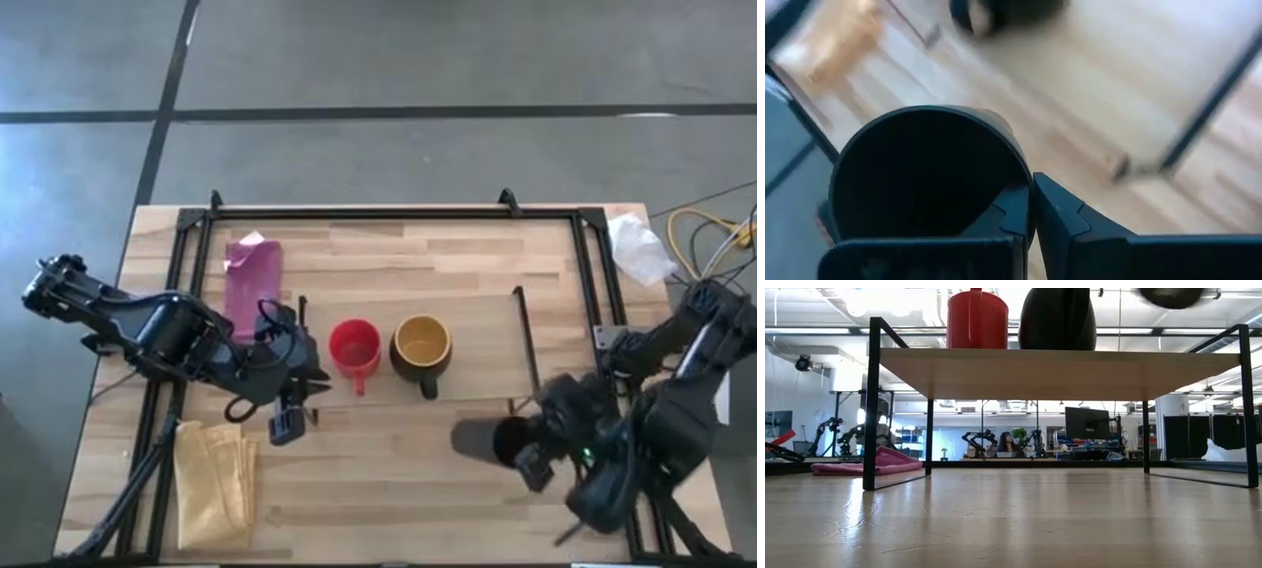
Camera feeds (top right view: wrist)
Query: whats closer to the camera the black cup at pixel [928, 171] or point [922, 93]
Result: Pretty sure it's the black cup at pixel [928, 171].
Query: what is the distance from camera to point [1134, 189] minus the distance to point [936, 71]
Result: Something like -9.5 cm.
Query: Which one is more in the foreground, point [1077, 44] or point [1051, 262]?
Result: Looks like point [1051, 262].
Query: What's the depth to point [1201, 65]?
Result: It's 35.8 cm away.
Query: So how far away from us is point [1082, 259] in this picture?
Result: It's roughly 5.1 cm from the lens.
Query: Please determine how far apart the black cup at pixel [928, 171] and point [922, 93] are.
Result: Looks like 32.4 cm.
